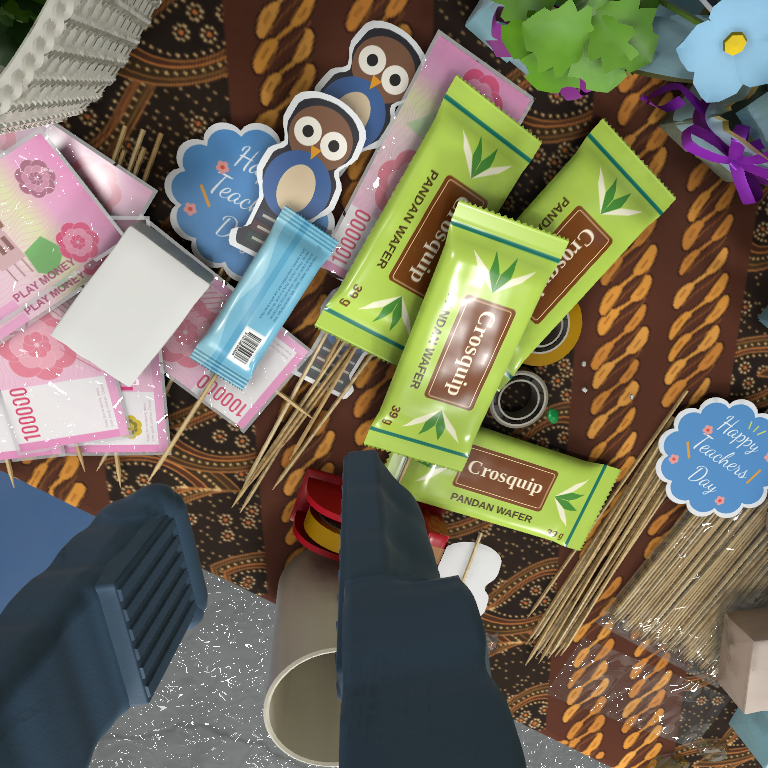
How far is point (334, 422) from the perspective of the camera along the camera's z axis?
0.428m

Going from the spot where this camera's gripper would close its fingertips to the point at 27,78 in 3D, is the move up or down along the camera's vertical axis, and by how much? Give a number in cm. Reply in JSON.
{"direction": "up", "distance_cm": 13.7}

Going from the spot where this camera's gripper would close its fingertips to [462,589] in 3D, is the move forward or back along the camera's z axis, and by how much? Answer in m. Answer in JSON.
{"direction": "back", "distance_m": 0.080}

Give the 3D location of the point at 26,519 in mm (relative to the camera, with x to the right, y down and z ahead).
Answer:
(-378, 143, 703)

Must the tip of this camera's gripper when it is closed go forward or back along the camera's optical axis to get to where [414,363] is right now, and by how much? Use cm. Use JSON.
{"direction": "forward", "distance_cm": 19.4}

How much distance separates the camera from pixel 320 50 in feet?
1.188

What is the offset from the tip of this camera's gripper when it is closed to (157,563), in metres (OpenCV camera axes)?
(-0.044, 0.006, -0.032)

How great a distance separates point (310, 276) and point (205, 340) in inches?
2.80

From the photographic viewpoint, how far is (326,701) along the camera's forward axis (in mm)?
412

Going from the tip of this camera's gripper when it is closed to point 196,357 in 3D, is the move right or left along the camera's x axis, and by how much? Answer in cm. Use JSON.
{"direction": "left", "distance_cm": 10.0}

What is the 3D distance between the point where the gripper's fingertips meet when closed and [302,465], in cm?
24.9

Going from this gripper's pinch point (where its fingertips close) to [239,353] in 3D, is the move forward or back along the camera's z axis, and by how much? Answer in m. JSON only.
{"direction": "forward", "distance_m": 0.193}

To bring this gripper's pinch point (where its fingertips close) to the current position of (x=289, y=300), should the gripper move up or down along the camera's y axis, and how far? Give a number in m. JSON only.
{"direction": "up", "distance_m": 0.084}

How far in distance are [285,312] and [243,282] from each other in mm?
29

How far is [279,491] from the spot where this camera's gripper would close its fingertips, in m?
0.257

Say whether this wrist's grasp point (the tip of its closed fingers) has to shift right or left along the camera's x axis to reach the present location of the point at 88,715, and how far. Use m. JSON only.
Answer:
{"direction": "left", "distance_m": 0.049}

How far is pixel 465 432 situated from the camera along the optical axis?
1.327ft

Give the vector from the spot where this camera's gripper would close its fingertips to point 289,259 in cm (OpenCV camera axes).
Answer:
(-4.4, -10.7, 18.4)

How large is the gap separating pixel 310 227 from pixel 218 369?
3.86 inches

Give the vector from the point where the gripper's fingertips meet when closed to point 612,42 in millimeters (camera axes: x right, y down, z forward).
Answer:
(93, -161, 52)
